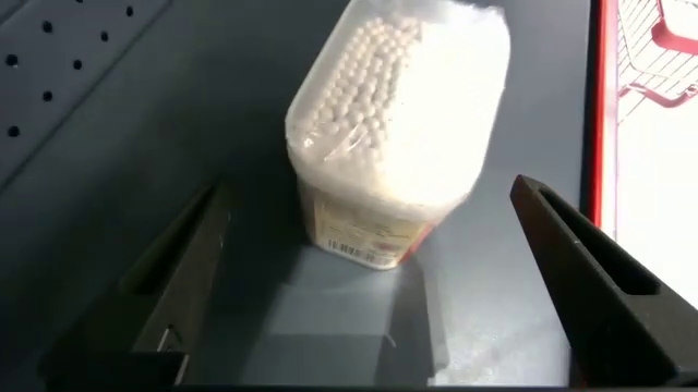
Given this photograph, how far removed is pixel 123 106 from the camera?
0.220m

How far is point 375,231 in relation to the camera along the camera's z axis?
0.400ft

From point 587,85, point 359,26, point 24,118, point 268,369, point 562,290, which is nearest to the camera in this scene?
point 562,290

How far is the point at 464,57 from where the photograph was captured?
0.364 ft

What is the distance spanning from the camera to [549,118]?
0.211m

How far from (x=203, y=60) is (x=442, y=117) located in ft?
0.641

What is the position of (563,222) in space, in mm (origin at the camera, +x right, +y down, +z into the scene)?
(60, 5, 98)

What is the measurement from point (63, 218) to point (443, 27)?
0.200 m

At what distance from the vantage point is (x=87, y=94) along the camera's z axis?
22.3 centimetres

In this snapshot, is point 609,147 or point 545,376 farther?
point 609,147

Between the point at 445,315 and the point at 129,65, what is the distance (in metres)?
0.244

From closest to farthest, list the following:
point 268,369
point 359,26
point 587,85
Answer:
point 359,26
point 268,369
point 587,85

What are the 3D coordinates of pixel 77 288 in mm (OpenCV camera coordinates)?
(-127, 41, 172)

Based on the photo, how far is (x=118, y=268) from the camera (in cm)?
17.5

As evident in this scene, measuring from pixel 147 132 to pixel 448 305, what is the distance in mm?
191

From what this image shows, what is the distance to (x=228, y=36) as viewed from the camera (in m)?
0.249

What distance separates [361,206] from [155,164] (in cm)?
14.8

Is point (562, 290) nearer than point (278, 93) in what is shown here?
Yes

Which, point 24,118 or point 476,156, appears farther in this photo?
point 24,118

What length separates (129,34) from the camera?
0.239 m

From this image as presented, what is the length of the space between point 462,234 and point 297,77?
14.0 centimetres

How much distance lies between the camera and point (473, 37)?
115 millimetres

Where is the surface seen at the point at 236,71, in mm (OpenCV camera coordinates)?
(-70, -85, 233)
